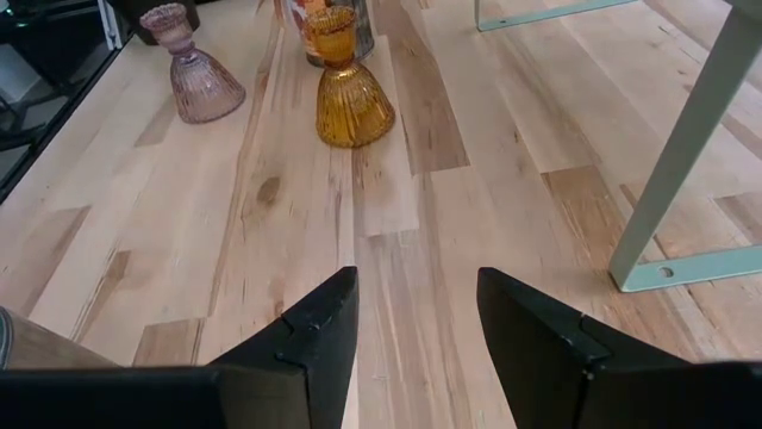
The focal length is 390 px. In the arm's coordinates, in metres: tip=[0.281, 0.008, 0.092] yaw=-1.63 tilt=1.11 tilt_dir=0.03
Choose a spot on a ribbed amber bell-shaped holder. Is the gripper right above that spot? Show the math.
Ribbed amber bell-shaped holder: pixel (355, 111)
Spot straight below the gripper: (451, 403)
Error right in the image ≈ -0.051 m
Error up in the image ≈ 0.209 m
Image right, in the arm's axes = (cos(yaw), sin(yaw)) = (cos(-1.63), sin(-1.63)) = (-0.059, -0.998)
Image up, in the arm's axes = (-sin(yaw), cos(yaw)) = (0.998, -0.059)
Move = error right * image right + error up * image up = -0.051 * (-0.059, -0.998) + 0.209 * (0.998, -0.059) = (0.212, 0.039) m
New position = tip + move = (0.281, 0.008) + (0.212, 0.039) = (0.493, 0.047) m
Distance to move = sqrt(0.212^2 + 0.039^2) = 0.216 m
Lined up (within 0.02 m)? 0.216 >= 0.02, so no
